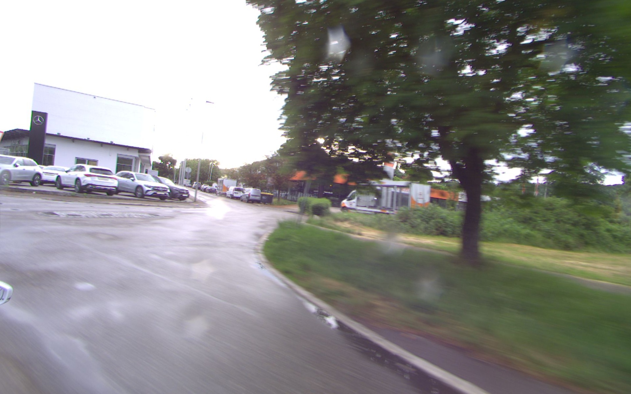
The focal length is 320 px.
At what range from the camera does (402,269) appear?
6963 millimetres

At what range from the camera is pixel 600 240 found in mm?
24917

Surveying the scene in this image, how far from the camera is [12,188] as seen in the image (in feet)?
60.2

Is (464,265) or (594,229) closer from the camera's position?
(464,265)

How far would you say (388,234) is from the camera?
1735cm

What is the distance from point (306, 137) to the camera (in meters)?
7.29

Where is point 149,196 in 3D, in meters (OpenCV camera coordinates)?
(-10.67, -0.59, 20.64)

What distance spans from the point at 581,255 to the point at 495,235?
493 cm

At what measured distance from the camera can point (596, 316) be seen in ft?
15.5

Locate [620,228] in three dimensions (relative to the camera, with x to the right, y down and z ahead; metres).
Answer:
(28.39, 2.01, 30.35)

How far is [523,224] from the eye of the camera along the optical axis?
982 inches

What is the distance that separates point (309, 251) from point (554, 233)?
2248 centimetres

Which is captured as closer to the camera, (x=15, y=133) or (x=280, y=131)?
(x=280, y=131)

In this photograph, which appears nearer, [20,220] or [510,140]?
[510,140]

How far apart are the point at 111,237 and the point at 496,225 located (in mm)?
22363

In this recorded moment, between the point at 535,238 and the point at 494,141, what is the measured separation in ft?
73.3

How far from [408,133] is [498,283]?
403 cm

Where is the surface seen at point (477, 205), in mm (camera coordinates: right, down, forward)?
(4028, -15, 8167)

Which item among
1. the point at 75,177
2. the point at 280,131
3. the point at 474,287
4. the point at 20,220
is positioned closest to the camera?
the point at 474,287

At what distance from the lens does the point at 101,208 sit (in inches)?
592

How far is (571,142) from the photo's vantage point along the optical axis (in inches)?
216

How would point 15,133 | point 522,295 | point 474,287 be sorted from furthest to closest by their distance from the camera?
1. point 15,133
2. point 474,287
3. point 522,295

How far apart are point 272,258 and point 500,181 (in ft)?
21.7
